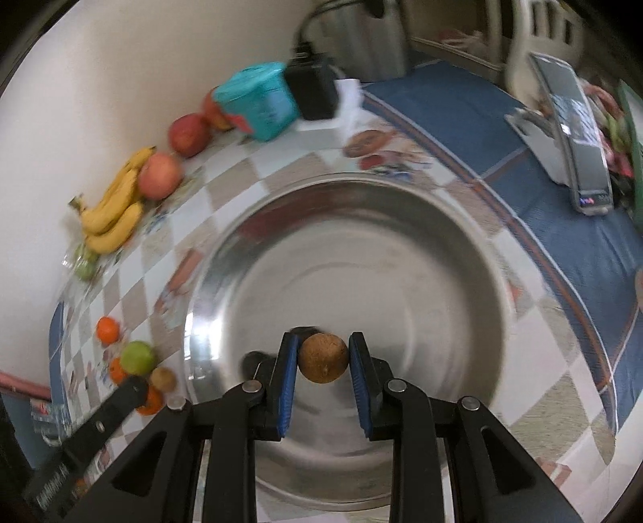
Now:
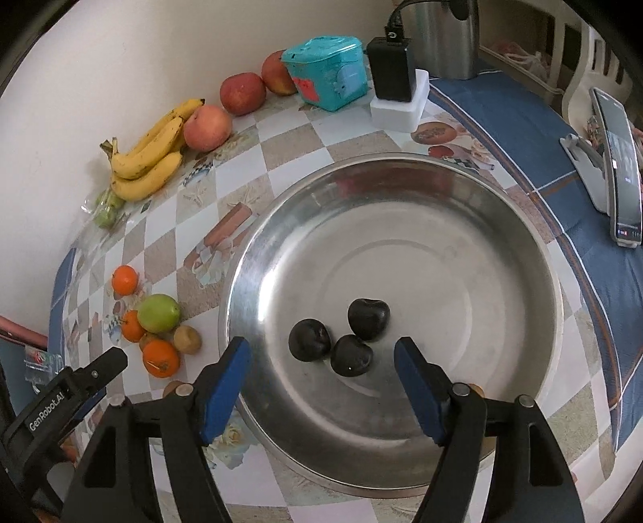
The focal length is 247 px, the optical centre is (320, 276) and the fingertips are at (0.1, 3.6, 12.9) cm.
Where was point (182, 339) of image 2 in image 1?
[158, 380]
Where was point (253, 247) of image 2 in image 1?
[201, 291]
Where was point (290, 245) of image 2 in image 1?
[234, 283]
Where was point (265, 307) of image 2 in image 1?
[218, 344]
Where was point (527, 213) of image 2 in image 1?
[468, 207]
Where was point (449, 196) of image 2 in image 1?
[378, 209]
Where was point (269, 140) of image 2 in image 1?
[213, 181]
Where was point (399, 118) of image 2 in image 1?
[327, 136]
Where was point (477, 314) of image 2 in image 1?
[420, 323]
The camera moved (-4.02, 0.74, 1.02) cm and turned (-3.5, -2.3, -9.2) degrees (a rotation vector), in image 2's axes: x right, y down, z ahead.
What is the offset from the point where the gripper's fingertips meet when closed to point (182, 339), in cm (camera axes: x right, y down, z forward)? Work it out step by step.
In image 1: (158, 380)
Lens distortion: too large to triangulate
Depth by eye ≈ 18.6 cm
Right of the camera ≈ -12.0 cm
Down from the camera ≈ 5.5 cm
From the fingertips = (right, down, depth) − fingertips = (-12.0, 5.5, 18.6) − (0.1, 3.6, 12.9) = (-12.1, 1.9, 5.7) cm
Between the fingers? no
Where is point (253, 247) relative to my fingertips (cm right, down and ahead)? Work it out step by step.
In image 1: (201, 291)
Lens distortion: too large to triangulate
Depth by eye ≈ 18.1 cm
Right of the camera = (x − centre x) × depth / focal length = (253 − 320) × 18.1 / 247 = -4.9 cm
Down from the camera = (y − centre y) × depth / focal length = (247 − 276) × 18.1 / 247 = -2.1 cm
From the fingertips = (right, down, depth) − fingertips = (-4.9, -2.1, 18.1) − (0.1, 3.6, 12.9) = (-5.0, -5.7, 5.2) cm
Between the fingers? no
